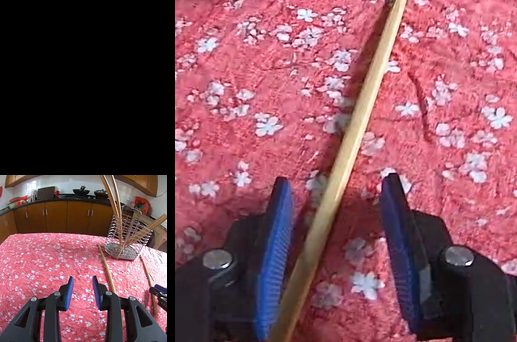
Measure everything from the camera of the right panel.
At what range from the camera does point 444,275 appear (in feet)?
0.26

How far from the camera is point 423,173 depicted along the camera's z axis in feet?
0.44

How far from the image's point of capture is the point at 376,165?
137 mm

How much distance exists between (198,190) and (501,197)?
112mm

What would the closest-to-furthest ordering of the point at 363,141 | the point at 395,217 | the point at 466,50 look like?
the point at 395,217, the point at 363,141, the point at 466,50

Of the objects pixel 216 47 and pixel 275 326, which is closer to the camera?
pixel 275 326

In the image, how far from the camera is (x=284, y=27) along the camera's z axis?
6.79 inches

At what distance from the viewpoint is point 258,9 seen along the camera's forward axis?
0.18 metres

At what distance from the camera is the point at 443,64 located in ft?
0.52

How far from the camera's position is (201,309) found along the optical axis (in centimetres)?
6.7

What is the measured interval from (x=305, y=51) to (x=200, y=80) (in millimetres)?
51

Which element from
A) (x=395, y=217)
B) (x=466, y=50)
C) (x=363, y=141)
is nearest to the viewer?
(x=395, y=217)

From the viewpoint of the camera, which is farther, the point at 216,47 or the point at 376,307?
the point at 216,47

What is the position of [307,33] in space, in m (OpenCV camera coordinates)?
(-0.019, -0.066, 0.171)

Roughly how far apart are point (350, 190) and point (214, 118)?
2.54 inches

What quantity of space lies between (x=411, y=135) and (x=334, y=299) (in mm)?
67

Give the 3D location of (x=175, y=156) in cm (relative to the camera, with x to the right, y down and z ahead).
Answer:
(-6.8, -0.4, 14.0)

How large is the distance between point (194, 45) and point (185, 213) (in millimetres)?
89

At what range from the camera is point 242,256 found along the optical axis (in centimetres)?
8.6

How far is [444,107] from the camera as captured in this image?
0.15 metres

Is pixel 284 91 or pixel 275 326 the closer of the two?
pixel 275 326

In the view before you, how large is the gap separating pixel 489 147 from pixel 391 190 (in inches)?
2.06

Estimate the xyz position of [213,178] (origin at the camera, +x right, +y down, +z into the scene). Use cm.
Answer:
(-5.0, 0.4, 13.6)
